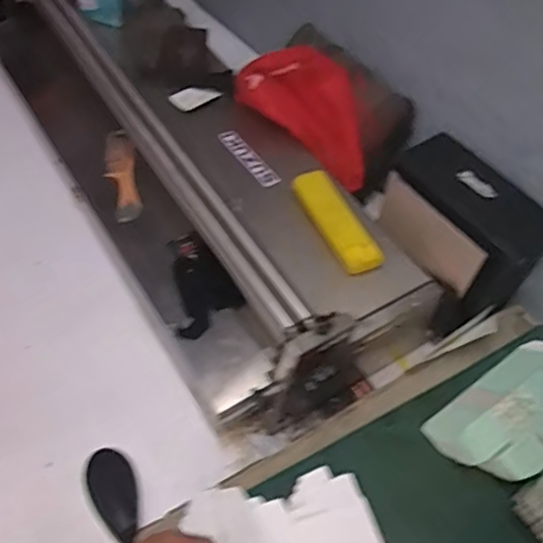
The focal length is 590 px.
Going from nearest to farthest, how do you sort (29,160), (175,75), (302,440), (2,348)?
1. (302,440)
2. (2,348)
3. (175,75)
4. (29,160)

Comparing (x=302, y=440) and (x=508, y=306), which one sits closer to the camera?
(x=302, y=440)

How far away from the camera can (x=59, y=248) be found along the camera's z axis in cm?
101.2

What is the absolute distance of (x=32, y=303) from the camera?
94.8cm

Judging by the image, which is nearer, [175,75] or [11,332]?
[11,332]

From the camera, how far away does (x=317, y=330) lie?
0.70 metres

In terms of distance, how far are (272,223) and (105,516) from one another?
0.49 metres

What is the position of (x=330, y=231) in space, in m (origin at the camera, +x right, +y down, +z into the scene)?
(0.083, -0.058, 0.850)

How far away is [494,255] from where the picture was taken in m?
0.89

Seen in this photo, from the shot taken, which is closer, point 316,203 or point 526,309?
point 316,203

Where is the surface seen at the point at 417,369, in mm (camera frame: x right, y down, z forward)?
(214, 143, 901)

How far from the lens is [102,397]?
940 millimetres

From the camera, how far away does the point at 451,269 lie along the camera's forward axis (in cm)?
114.4

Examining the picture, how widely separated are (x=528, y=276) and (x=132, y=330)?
2.061 feet

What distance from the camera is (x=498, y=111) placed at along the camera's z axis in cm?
87.0

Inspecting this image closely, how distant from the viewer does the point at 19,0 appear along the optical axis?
1223mm

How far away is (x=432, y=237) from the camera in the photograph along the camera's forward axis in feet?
3.72

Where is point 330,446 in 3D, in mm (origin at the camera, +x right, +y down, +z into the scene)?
(78, 238, 821)

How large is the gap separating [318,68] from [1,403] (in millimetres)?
726

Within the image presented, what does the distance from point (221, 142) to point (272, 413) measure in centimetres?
43.3

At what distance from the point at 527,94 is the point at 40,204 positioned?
822 mm

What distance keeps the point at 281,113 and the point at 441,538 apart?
0.66 m

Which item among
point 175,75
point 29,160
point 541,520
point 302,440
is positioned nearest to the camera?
point 541,520
